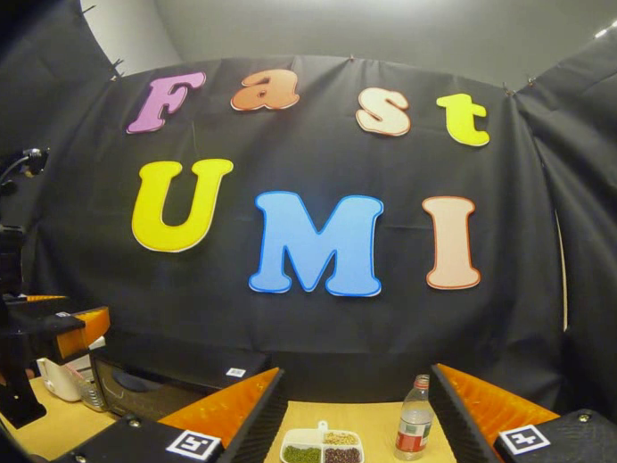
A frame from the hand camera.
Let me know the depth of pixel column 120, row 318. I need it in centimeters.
72.0 cm
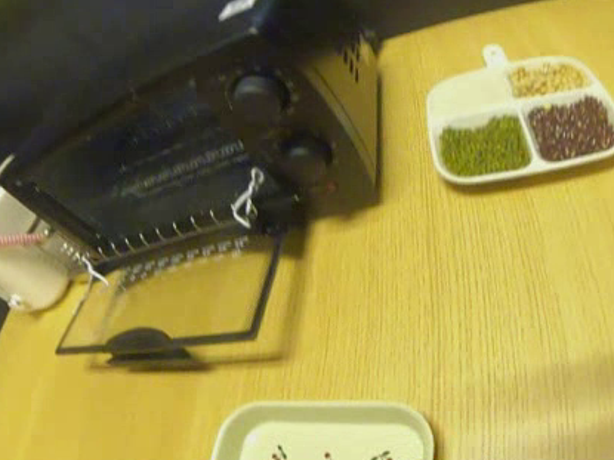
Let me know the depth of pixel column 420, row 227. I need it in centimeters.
34.1 cm
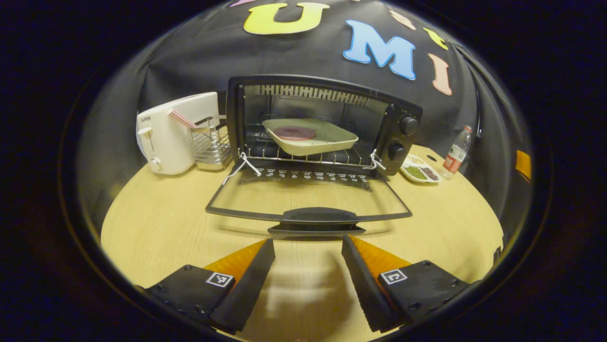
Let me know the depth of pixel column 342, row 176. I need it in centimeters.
30.7 cm
